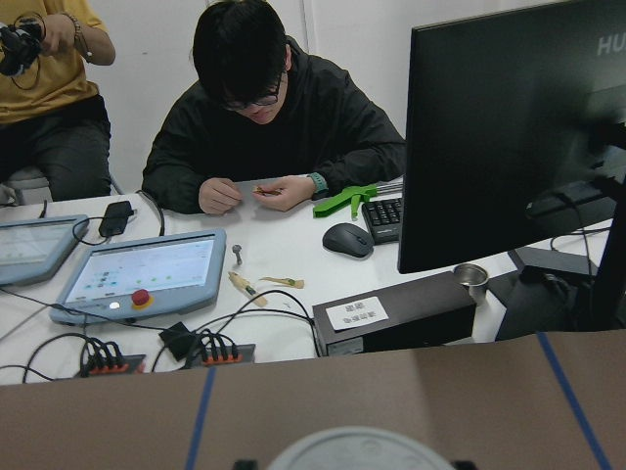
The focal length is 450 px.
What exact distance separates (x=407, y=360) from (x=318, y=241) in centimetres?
42.6

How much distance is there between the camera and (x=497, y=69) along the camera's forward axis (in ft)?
1.514

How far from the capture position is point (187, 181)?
105.8 centimetres

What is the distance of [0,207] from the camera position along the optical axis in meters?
1.188

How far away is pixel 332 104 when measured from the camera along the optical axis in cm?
108.7

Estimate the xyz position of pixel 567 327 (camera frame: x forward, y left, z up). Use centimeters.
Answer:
(63.4, -35.6, -13.2)

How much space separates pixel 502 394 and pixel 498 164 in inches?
10.20

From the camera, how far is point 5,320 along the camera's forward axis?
32.76 inches

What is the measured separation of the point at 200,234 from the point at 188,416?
483mm

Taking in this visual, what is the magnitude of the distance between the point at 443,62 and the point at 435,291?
349mm

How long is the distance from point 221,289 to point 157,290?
11.1cm

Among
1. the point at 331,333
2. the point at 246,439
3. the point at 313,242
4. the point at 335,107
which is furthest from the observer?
the point at 335,107

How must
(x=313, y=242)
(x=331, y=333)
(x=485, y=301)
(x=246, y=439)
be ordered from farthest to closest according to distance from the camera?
(x=313, y=242) > (x=485, y=301) > (x=331, y=333) > (x=246, y=439)

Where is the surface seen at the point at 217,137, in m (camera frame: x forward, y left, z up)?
(1.129, 0.241, 0.239)

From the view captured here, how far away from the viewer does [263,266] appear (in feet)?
2.866

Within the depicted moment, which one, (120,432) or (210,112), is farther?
(210,112)

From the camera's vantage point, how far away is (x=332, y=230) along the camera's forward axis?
89.7cm

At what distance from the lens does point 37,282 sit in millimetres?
915

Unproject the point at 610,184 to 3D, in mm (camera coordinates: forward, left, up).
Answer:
(604, -397, 66)

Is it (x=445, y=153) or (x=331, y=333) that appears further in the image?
(x=331, y=333)

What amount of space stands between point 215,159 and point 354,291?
57.0cm

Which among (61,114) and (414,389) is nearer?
(414,389)

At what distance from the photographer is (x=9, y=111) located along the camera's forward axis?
4.462 feet
